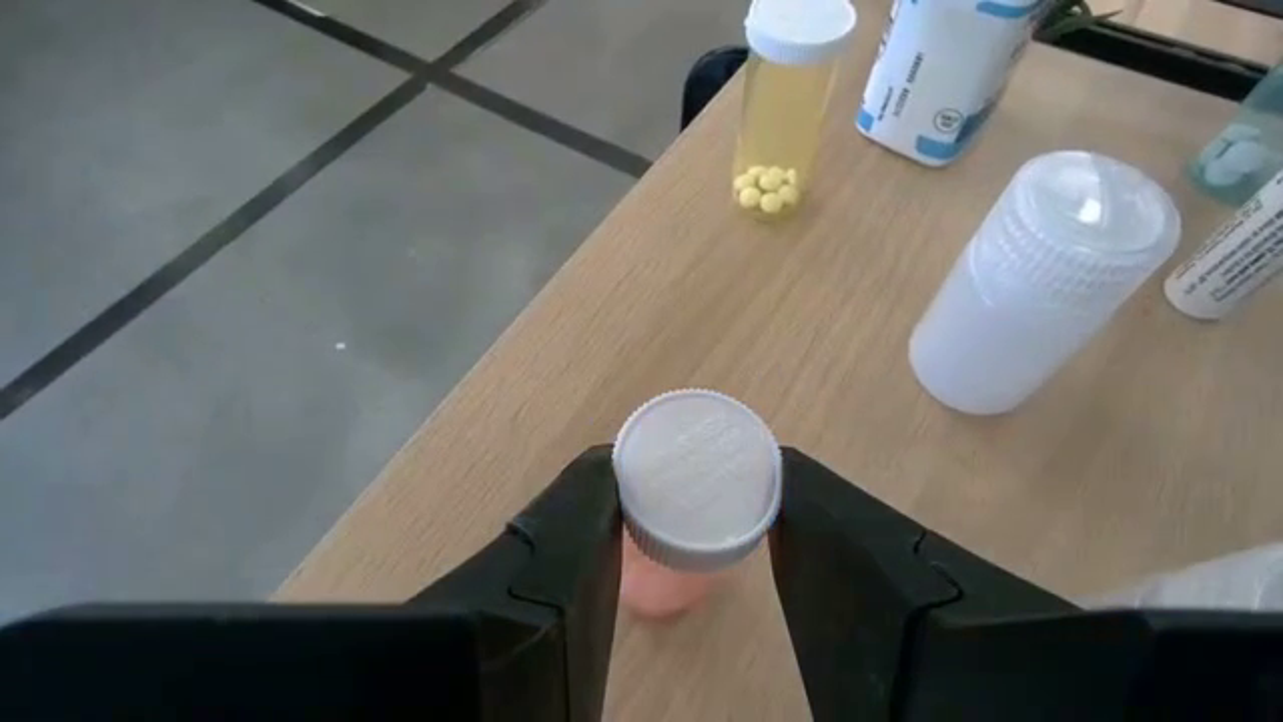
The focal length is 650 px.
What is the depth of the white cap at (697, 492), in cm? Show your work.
Real size ≈ 2.7 cm
Opposite edges: (697, 390), (697, 570)
Apparent size = 570 − 390 = 180 px
Distance = focal length × real size / apparent size = 650 × 2.7 / 180 = 9.8 cm
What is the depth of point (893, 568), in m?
0.07
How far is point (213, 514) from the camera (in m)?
1.15
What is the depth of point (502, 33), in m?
1.90
